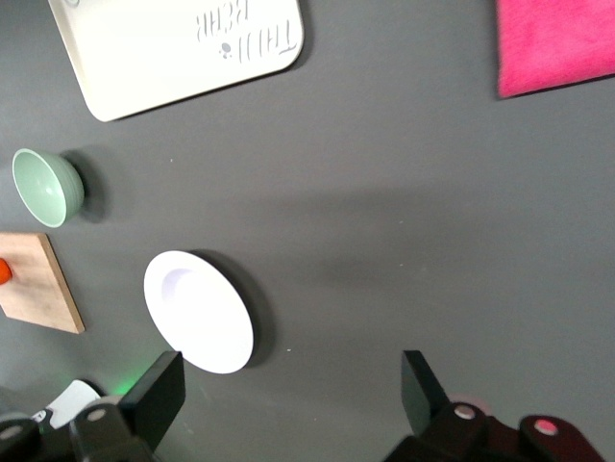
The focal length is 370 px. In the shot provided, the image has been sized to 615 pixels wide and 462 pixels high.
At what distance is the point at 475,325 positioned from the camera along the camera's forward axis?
16.56 inches

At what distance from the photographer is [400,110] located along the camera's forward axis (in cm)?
37.4

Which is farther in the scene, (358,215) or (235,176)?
(235,176)

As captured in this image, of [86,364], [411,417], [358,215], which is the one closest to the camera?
[411,417]

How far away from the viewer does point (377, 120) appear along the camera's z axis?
0.39m

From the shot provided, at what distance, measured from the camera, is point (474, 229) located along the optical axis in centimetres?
38.4

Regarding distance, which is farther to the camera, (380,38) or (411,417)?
(380,38)

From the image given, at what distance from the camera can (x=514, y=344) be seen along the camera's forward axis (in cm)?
40.7

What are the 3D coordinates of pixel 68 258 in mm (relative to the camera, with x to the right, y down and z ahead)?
(-505, 55, 770)

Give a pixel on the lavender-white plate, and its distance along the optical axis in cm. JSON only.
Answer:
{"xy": [200, 311], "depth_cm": 62.0}

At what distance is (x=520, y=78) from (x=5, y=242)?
3.411 feet

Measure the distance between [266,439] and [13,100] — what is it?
2.504 feet

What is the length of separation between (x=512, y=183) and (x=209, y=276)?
407 mm

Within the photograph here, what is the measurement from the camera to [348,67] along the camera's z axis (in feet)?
1.25

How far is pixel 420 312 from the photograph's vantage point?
446 millimetres

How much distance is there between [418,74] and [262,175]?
0.719ft

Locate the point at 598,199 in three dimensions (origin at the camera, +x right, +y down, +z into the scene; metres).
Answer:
(0.255, -0.029, 0.326)

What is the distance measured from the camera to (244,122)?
0.46m
